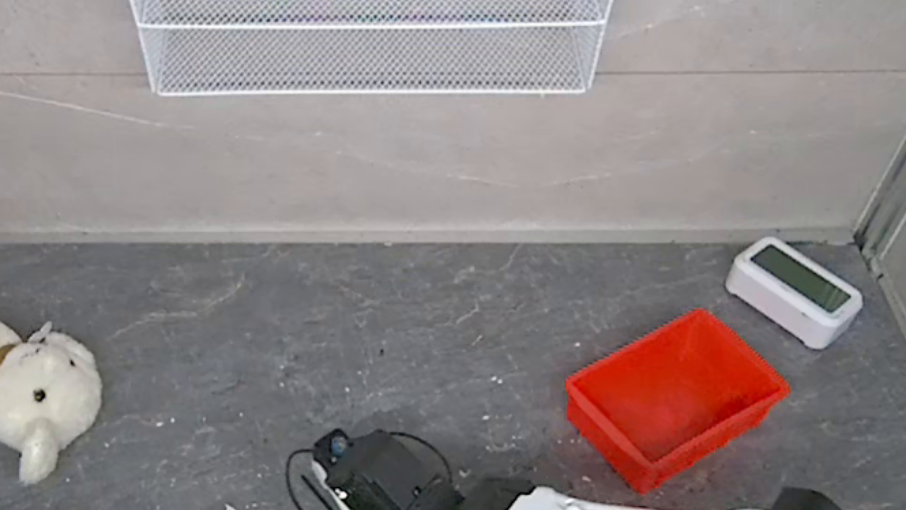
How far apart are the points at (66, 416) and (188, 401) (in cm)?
13.7
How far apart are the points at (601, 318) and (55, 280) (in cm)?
65.3
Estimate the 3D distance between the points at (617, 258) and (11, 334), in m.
0.715
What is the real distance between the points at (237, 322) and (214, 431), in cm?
15.4
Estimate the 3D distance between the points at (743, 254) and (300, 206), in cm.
53.4
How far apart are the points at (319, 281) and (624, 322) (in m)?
0.363
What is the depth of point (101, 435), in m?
1.049
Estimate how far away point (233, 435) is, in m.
1.052
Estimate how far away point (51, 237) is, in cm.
126.1
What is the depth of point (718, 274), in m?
1.204
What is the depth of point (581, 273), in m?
1.204
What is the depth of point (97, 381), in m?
1.055
